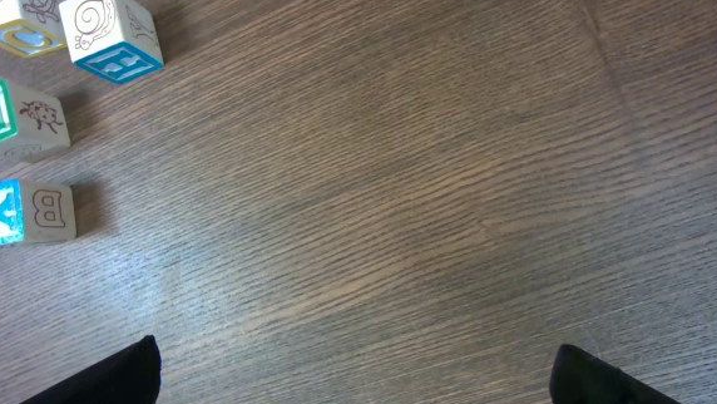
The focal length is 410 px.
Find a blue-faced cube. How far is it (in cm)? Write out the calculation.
Pixel: (110, 31)
Endpoints: (68, 48), (153, 23)
Apparent span = √((153 - 68)² + (48 - 23)²) = 89 px
Real span ≈ 4.2 cm
Depth = focal length × real span / apparent span = 410 × 4.2 / 89 = 19.3 cm
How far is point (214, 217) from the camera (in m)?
0.207
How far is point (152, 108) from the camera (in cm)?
21.6
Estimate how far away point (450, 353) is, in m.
0.186
